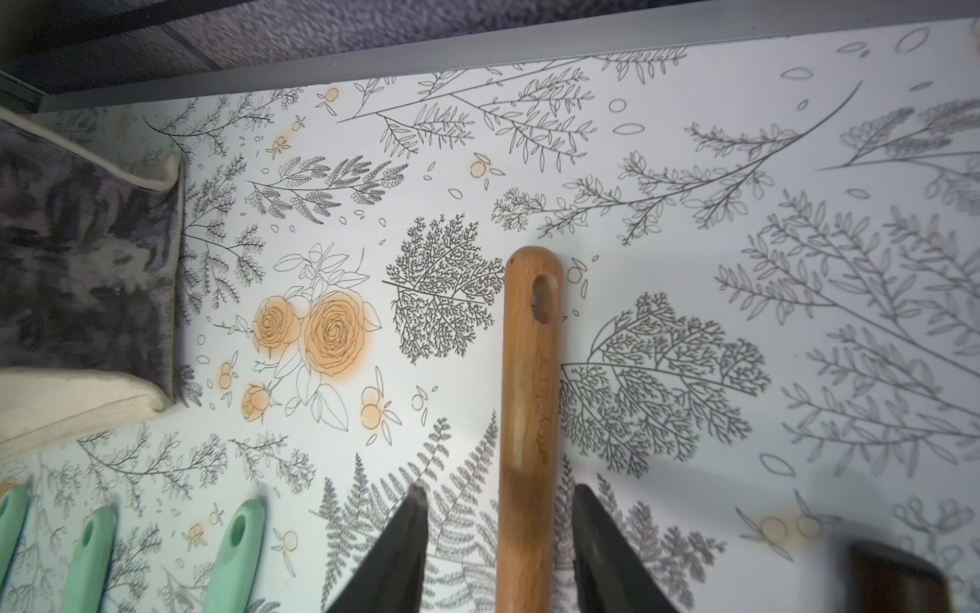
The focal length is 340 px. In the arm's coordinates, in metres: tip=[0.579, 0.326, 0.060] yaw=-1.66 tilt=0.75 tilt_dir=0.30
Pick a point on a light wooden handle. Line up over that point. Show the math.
Light wooden handle: pixel (529, 371)
Going straight down, the gripper lands at: (514, 488)
Offset right in the image ≈ 0.007 m
Offset up in the image ≈ 0.035 m
Image right, in the arm's axes = (cos(yaw), sin(yaw)) = (cos(-1.66), sin(-1.66)) = (-0.089, -0.996)
Image up, in the arm's axes = (-sin(yaw), cos(yaw)) = (0.996, -0.089)
Move = offset right * image right + offset up * image up = 0.007 * (-0.089, -0.996) + 0.035 * (0.996, -0.089) = (0.034, -0.010) m
Target = tip + move = (0.579, 0.326) + (0.034, -0.010) = (0.613, 0.316) m
Distance to move = sqrt(0.034^2 + (-0.010)^2) = 0.035 m
Lined up to begin with (within 0.02 m)? 0.035 >= 0.02, so no
